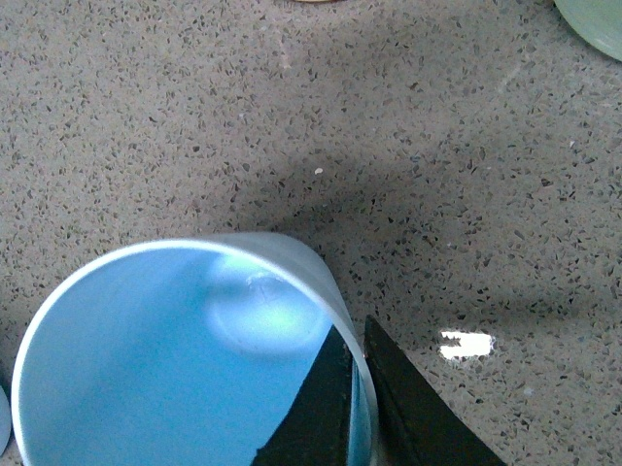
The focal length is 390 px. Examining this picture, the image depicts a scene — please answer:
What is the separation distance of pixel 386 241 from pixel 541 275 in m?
0.058

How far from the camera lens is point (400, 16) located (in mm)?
149

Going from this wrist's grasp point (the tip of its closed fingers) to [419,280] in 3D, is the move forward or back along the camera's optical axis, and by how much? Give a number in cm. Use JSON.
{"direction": "forward", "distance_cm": 4.8}

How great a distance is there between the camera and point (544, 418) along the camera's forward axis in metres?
0.141

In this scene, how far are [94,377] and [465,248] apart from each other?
0.126 meters

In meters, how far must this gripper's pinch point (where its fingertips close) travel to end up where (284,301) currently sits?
0.060

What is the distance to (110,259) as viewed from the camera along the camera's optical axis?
0.232 feet

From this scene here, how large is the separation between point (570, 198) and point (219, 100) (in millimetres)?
142

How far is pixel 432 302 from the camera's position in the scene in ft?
0.485

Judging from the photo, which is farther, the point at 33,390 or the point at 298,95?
the point at 298,95

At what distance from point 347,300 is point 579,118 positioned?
108 mm

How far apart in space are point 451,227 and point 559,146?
48 millimetres

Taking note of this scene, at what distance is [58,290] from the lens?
7.2 centimetres

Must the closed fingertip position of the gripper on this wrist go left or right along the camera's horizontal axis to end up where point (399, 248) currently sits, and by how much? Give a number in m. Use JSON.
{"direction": "right", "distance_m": 0.026}

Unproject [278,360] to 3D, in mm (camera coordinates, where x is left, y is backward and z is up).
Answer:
(13, -157, -50)

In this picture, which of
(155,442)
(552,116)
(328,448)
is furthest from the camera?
(552,116)

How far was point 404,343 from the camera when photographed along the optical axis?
15.0 centimetres

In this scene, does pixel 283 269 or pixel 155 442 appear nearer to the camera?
pixel 283 269

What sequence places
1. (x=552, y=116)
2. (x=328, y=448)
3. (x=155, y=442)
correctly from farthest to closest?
(x=552, y=116) → (x=155, y=442) → (x=328, y=448)

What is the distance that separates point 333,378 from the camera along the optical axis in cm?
7.4

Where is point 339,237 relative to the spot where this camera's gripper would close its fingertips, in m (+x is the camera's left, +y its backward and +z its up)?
(-0.003, -0.054, 0.023)

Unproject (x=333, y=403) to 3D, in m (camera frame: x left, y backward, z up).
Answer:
(-0.004, -0.068, -0.029)

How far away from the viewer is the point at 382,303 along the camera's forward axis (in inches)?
5.96

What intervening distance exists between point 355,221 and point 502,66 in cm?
7.9

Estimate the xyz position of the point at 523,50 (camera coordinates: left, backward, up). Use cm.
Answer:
(-7.8, -14.1, 6.9)

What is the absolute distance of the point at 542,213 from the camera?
140 mm
